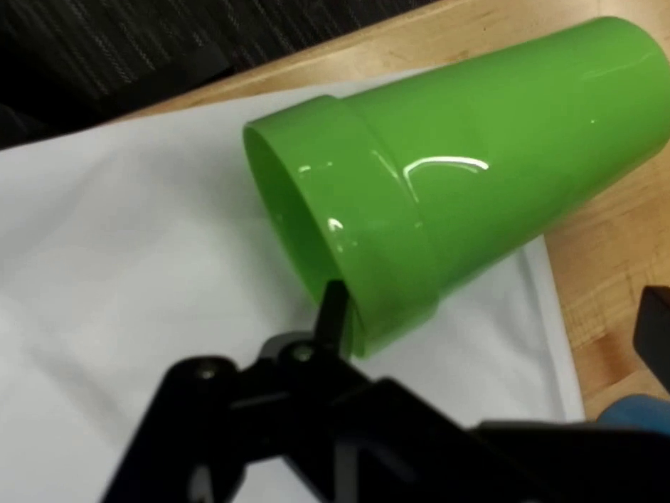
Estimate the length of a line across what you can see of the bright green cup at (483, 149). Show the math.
True size ≈ 16.4 cm
Endpoints: (286, 250), (665, 57)
Size in pixels = sqrt((665 - 286)^2 + (250 - 57)^2) = 425 px
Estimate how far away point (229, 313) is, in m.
0.22
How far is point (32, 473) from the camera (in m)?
0.20
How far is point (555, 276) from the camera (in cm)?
26.0
